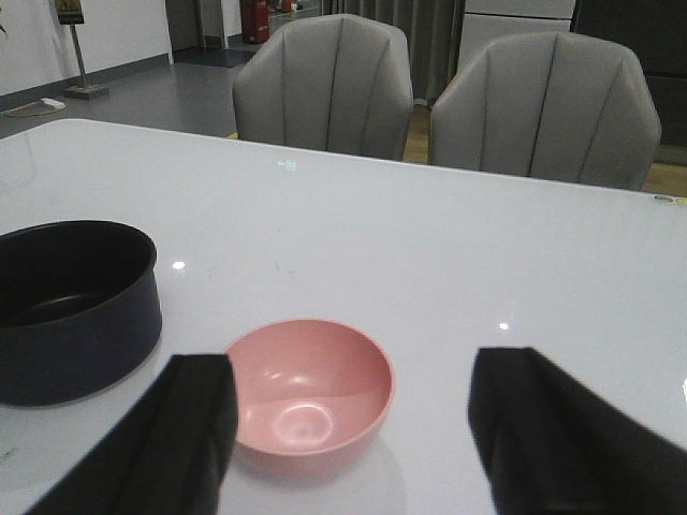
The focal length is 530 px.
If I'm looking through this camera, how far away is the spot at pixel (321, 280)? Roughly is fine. about 59 cm
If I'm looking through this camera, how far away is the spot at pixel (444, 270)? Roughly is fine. about 62 cm
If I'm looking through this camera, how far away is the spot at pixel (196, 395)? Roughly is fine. about 10 cm
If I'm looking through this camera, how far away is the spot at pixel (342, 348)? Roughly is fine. about 42 cm
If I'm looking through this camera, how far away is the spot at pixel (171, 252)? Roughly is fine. about 64 cm
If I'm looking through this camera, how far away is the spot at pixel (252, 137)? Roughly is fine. about 142 cm
